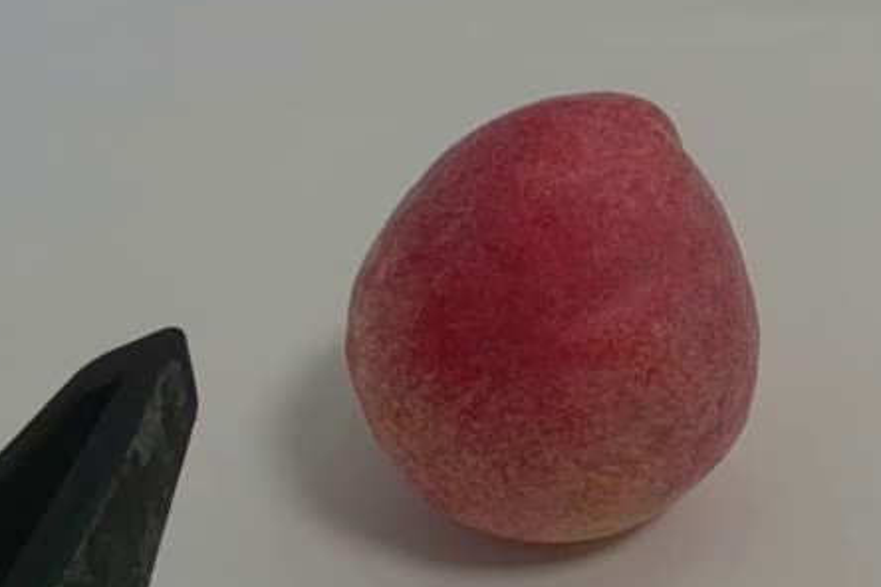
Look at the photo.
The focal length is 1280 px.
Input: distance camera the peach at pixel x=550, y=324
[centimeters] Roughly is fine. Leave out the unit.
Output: 20
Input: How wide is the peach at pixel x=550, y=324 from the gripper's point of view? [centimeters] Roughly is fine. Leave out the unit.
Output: 7
